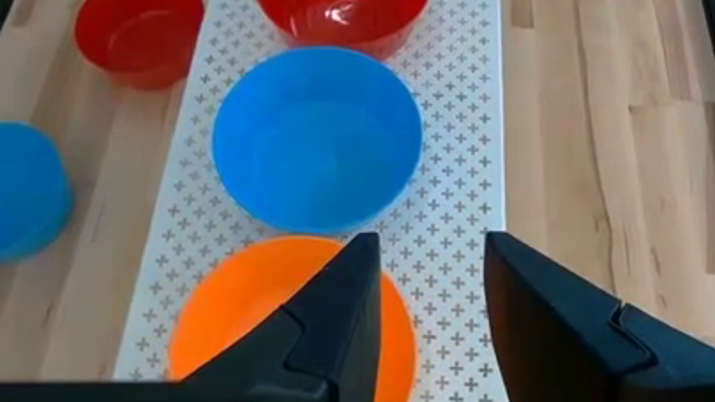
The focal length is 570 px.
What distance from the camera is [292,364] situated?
0.062 meters

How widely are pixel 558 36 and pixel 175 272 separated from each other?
0.434 metres

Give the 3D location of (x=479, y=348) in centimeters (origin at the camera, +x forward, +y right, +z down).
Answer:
(32.5, 6.9, 8.3)

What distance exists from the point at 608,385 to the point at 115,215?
0.503 metres

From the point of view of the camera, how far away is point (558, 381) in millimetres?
75

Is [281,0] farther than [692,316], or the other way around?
[692,316]

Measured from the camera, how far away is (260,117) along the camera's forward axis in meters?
0.357

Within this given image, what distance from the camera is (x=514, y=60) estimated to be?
555 millimetres

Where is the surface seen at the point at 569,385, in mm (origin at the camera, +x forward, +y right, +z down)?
(71, 26, 23)

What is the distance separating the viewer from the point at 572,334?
0.228 ft

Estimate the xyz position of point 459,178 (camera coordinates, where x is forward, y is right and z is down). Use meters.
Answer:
(0.364, 0.066, -0.014)

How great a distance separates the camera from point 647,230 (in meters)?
0.486

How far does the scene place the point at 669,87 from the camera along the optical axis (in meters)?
0.539

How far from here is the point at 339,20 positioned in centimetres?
40.8

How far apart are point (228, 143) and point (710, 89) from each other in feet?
1.553

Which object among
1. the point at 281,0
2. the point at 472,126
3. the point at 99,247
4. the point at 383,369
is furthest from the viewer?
the point at 99,247

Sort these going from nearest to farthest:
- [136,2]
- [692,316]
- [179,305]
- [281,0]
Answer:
[179,305], [281,0], [692,316], [136,2]

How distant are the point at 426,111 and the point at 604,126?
0.772 feet

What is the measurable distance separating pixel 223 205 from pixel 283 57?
0.099 metres

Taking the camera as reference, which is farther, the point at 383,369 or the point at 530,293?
the point at 383,369

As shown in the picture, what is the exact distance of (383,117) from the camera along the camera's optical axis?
0.360m

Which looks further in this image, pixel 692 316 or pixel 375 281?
pixel 692 316

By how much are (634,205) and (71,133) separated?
513mm
